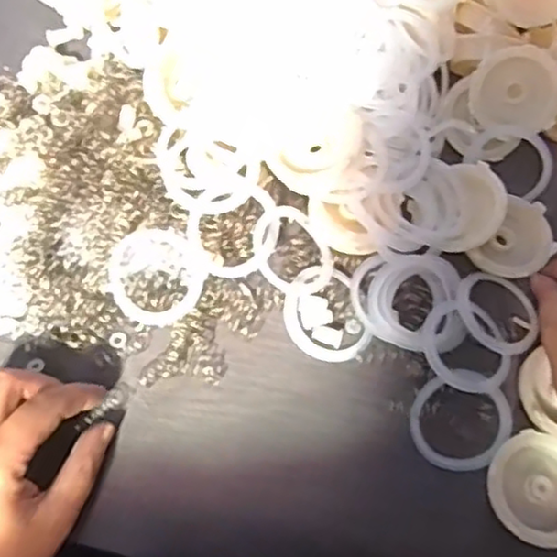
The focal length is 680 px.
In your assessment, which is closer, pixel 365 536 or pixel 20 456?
pixel 20 456

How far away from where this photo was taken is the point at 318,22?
405 mm

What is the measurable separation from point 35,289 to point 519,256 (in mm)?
283

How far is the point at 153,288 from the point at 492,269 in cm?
19.8

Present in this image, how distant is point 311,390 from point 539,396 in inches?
4.89

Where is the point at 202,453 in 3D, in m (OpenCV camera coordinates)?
(-0.040, 0.090, 0.358)

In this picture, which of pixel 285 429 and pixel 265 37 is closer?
pixel 285 429

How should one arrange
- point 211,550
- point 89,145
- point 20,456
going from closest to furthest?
1. point 20,456
2. point 211,550
3. point 89,145

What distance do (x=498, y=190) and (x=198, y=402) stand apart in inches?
8.10

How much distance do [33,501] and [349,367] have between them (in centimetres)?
17.3

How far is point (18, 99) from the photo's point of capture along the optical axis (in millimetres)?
423

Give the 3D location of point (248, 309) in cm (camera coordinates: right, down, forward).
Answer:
(-1.7, 1.7, 38.6)

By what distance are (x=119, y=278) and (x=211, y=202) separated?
0.220 ft

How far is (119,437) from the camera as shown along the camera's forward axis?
366 mm

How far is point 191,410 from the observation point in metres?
0.368

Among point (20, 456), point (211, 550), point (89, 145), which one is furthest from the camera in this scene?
point (89, 145)

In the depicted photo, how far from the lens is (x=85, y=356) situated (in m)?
0.379

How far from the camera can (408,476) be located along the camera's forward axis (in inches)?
14.49

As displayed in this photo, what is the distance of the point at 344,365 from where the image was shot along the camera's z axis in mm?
382

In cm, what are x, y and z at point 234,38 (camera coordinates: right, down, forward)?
(-2.7, -14.7, 41.0)

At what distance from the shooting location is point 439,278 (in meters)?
0.384

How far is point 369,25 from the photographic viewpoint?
398 mm

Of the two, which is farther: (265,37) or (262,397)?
(265,37)
